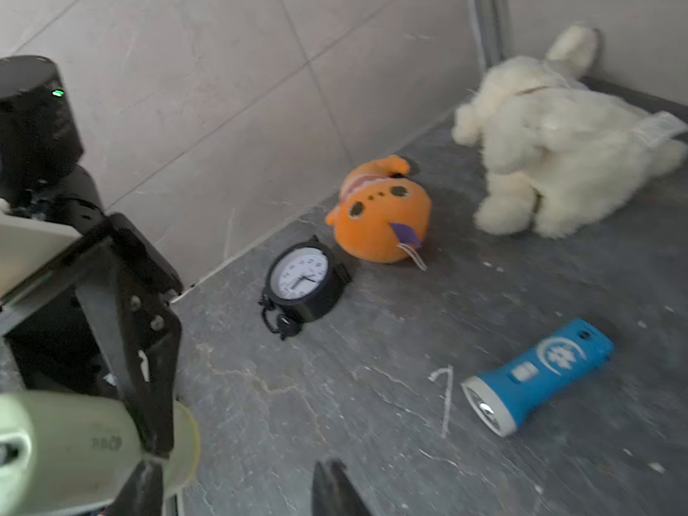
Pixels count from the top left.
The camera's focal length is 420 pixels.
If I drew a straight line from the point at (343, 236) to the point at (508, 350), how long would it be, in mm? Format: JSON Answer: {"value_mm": 208}
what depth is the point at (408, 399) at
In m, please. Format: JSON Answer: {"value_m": 0.459}
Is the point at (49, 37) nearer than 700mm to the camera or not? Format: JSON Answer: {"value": true}
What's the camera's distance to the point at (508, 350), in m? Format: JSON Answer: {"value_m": 0.458}
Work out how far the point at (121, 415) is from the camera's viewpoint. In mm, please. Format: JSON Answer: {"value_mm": 140}
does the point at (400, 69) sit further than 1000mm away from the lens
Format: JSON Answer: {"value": false}
